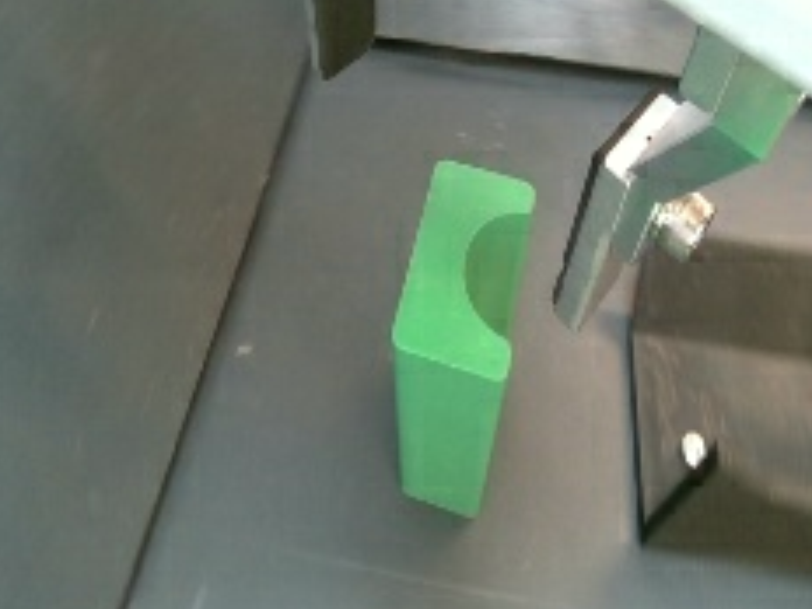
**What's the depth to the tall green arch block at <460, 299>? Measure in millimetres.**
It's roughly 170 mm from the lens.

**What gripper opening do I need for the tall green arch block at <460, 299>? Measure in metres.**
Just about 0.034 m.

